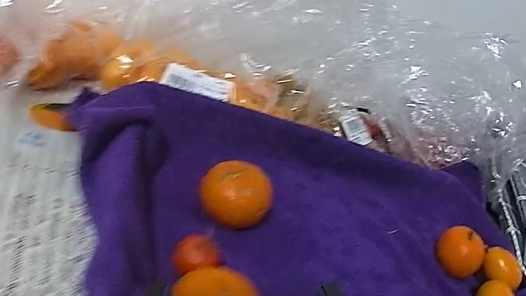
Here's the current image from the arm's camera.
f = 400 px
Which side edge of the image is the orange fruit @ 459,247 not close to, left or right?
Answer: left
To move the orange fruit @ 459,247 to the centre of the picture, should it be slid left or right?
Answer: left
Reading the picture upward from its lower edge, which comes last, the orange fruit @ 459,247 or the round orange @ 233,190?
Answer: the round orange
